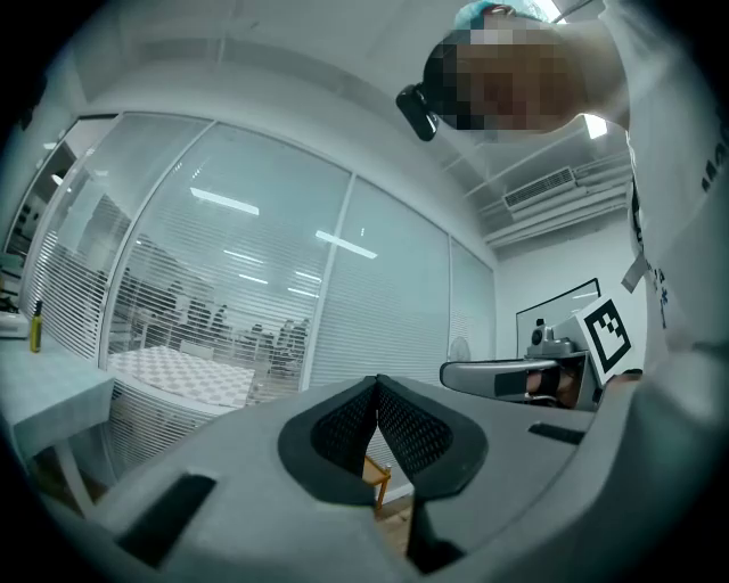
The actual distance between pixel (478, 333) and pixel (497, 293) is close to 0.8 m.
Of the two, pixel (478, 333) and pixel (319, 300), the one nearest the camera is pixel (319, 300).
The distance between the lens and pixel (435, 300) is 1.3 m.
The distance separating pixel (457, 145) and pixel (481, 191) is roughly 0.8 m.
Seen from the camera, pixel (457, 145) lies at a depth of 1.4 m.
